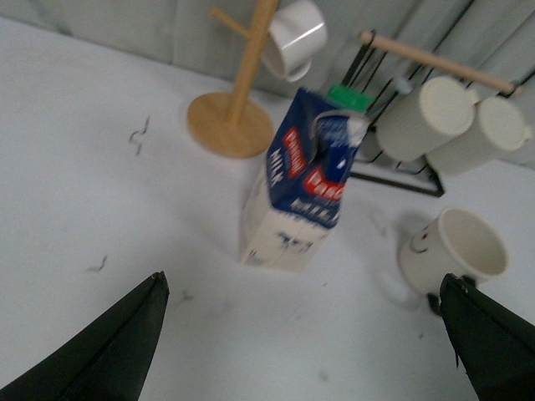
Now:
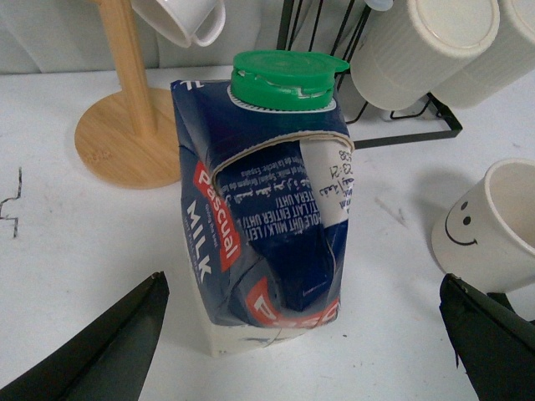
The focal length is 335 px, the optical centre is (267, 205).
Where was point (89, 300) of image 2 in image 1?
[173, 205]
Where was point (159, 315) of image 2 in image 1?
on the gripper
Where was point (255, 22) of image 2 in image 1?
[323, 78]
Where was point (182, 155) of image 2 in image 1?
[282, 124]
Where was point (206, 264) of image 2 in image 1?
[280, 175]
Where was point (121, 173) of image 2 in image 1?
[212, 140]
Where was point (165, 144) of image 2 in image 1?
[243, 133]
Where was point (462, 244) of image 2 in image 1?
[418, 252]
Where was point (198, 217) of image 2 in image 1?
[279, 156]
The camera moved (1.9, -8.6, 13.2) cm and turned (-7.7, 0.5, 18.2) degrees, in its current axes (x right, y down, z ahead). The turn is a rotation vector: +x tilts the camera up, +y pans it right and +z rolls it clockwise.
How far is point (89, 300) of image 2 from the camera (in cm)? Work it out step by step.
In image 1: (173, 205)
Lens distortion: small
With the camera's turn undone = (173, 205) rotated by (7.7, -0.5, -18.2) degrees = (167, 191)
Shift in y = 191 - 300 = -109 px
Pixels from centre = 191 - 205 = -14 px
Depth = (focal length · move down - pixels from centre · move ahead) / shift = (335 · (-8.6) - (-14) · 13.2) / (-109) = (-2881 - (-184.8)) / (-109) = -2696.2 / (-109) = 24.7 cm
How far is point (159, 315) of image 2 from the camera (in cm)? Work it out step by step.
In image 1: it moves with the camera, so can't triangulate
Depth by eye ≈ 9.4 cm
